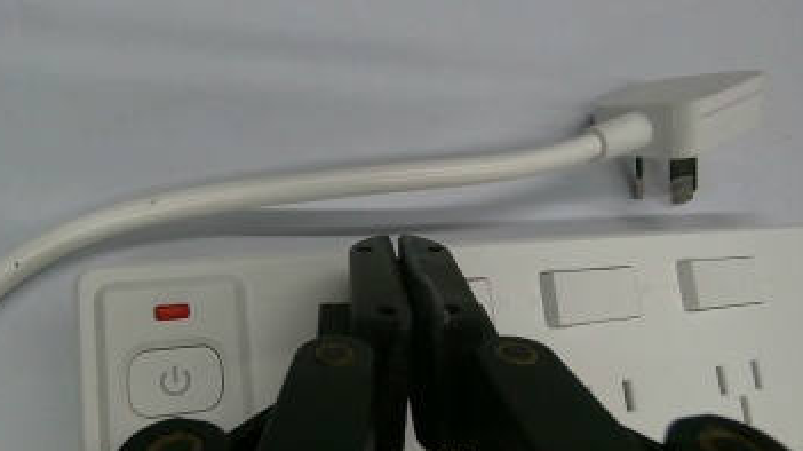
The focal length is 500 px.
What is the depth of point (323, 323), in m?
0.089
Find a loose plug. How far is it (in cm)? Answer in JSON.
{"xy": [682, 108], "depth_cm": 13.3}
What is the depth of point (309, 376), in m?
0.068
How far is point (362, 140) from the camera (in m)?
0.146
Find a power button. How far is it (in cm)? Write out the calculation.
Position in the image: (175, 381)
Opposite edges: (130, 385), (223, 376)
Apparent size = √((223 - 130)² + (385 - 376)²) = 93 px
True size ≈ 1.8 cm
Depth = focal length · true size / apparent size = 500 · 1.8 / 93 = 9.7 cm
